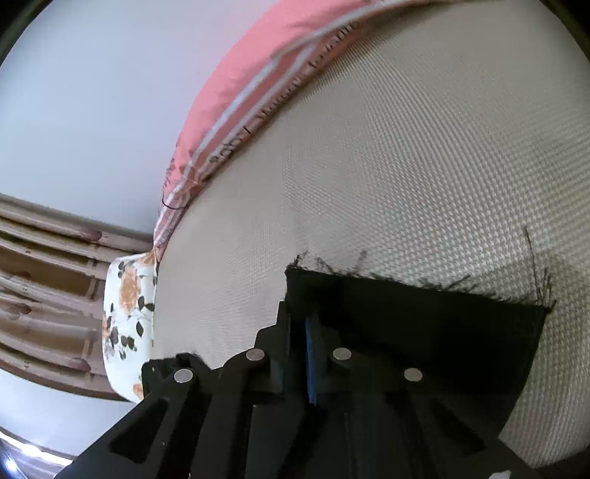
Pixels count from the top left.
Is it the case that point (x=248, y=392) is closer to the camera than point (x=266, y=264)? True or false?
true

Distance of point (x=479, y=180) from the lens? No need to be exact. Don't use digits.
eight centimetres

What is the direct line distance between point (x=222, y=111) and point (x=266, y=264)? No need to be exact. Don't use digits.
eighteen centimetres

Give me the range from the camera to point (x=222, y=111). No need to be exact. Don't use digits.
twenty-two centimetres

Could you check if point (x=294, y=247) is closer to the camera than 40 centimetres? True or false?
true

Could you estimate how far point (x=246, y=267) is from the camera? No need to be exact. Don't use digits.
twenty-two centimetres

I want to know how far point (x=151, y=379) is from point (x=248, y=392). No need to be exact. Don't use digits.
forty-nine centimetres

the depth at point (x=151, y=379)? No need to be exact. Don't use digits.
thirty-six centimetres

